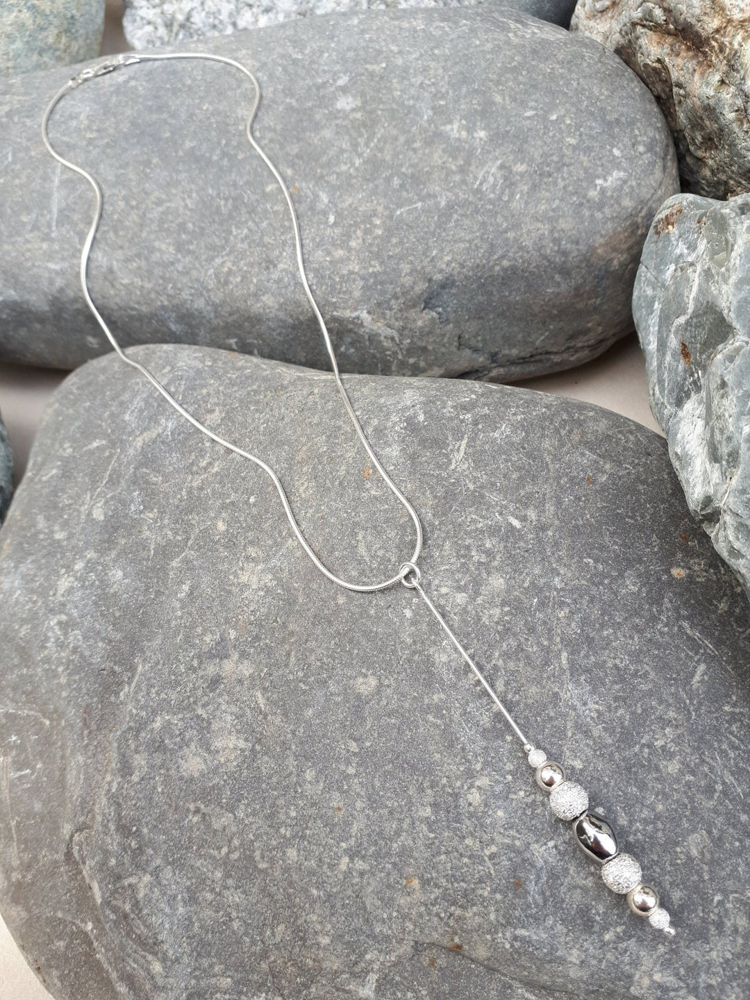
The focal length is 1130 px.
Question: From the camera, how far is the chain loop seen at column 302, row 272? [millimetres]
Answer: 305 millimetres

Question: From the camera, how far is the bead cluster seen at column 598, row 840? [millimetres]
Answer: 211 millimetres

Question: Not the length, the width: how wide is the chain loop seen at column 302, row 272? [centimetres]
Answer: 5.7 centimetres

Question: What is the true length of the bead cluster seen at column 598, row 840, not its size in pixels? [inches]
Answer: 1.8 inches

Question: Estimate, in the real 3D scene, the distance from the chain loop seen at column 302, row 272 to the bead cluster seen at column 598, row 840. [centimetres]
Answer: 16.9 centimetres

